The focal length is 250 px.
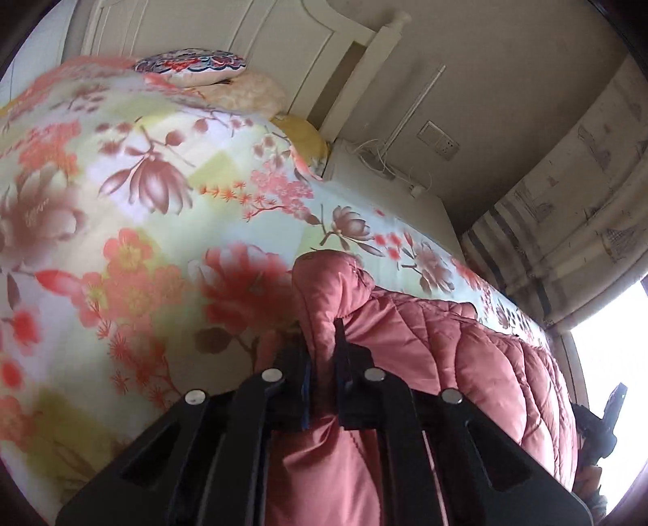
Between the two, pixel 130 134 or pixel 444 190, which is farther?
pixel 444 190

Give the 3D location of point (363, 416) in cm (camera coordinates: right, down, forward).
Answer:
(1.2, 4.4, 6.4)

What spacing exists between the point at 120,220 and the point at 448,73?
974mm

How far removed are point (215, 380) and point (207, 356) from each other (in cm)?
1.5

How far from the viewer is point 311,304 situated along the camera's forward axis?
0.110 meters

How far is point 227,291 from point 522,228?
2.905ft

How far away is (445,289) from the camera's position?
0.276 metres

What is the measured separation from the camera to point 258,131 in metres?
0.227

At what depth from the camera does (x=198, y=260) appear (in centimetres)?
14.6

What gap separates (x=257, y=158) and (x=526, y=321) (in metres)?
0.553

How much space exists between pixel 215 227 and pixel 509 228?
2.840 ft

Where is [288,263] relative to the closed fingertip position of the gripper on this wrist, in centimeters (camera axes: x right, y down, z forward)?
(-2.6, -3.7, 5.8)

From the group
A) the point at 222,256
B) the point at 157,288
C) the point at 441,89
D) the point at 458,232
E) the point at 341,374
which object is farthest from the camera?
the point at 458,232

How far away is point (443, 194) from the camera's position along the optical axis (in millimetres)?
941

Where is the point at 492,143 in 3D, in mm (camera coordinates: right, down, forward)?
(670, -483, 731)

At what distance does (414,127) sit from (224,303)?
91.1 cm

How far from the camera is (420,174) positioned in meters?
0.900

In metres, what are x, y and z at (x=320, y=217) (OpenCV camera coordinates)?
(-0.002, -0.048, 0.241)

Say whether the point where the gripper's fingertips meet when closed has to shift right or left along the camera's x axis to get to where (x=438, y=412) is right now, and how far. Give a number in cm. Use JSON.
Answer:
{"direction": "right", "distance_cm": 3.6}

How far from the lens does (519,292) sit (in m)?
0.612

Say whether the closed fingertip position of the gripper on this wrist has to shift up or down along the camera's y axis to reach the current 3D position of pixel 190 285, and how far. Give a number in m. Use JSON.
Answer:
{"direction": "up", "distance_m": 0.023}

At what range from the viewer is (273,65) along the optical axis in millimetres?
636

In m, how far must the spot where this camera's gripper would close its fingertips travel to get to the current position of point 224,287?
0.069

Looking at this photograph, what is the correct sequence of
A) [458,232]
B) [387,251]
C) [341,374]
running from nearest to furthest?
1. [341,374]
2. [387,251]
3. [458,232]

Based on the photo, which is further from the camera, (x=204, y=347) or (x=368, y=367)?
(x=204, y=347)

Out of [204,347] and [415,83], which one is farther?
[415,83]

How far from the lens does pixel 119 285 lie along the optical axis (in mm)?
101
